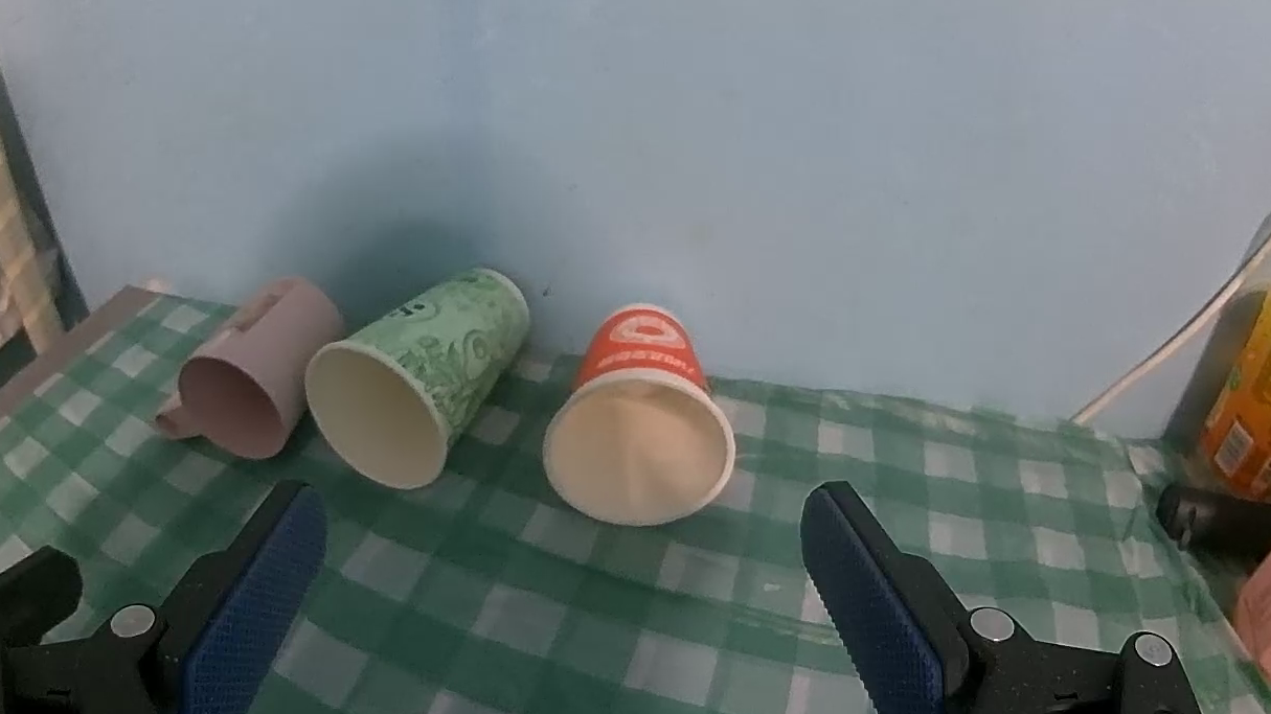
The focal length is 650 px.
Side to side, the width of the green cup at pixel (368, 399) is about 70 millimetres.
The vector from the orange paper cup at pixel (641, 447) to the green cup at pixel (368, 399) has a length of 148 millimetres.
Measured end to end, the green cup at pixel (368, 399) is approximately 134 millimetres.
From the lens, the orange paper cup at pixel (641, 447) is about 335 millimetres away.
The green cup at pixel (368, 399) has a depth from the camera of 334 millimetres.
